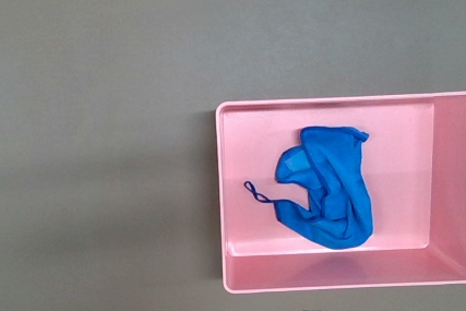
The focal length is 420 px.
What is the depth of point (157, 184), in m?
0.62
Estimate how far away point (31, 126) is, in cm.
60.6
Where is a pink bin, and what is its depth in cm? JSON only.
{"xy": [425, 145], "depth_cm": 60.0}
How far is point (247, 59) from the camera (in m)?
0.59
